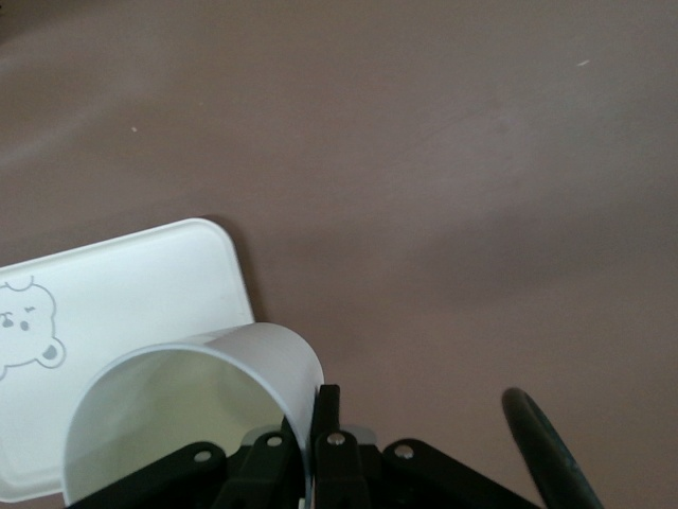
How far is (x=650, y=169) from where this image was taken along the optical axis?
1.105 feet

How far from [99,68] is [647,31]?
45.5 cm

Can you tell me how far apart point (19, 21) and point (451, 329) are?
1.502ft

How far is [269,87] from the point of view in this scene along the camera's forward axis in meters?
0.346

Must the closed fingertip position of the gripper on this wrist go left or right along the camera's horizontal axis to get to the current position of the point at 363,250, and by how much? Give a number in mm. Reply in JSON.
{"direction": "right", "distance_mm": 30}

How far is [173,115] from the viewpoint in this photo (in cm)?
35.3

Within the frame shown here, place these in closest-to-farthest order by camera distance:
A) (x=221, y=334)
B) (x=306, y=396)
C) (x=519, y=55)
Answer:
(x=306, y=396), (x=221, y=334), (x=519, y=55)

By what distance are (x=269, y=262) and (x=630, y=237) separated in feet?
1.019

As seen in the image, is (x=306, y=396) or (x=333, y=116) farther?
(x=333, y=116)

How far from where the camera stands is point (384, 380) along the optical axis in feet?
1.221

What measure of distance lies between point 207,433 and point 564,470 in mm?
148

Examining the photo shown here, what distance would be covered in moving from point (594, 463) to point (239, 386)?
0.349 metres

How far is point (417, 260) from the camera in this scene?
0.357 meters

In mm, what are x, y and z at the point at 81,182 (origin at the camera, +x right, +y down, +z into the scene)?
(-234, -66, 364)

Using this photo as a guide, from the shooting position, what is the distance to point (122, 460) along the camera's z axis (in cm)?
15.0

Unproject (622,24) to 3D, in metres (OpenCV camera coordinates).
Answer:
(0.224, -0.185, 0.325)

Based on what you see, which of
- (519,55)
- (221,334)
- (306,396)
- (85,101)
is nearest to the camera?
(306,396)

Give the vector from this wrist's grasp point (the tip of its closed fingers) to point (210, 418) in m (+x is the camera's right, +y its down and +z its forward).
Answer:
(-0.052, 0.017, 0.030)

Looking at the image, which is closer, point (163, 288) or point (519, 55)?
point (519, 55)

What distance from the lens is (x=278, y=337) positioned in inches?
7.12

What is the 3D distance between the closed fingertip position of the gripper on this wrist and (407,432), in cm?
24.7

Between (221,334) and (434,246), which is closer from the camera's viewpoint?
(221,334)

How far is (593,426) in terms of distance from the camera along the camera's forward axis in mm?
367

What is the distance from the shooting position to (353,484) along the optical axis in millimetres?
91

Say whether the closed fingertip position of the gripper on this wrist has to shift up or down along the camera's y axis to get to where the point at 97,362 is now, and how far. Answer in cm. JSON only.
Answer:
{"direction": "down", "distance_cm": 4.0}

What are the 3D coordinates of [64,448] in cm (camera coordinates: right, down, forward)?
(-8.9, 6.2, 13.1)

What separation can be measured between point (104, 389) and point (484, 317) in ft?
0.994
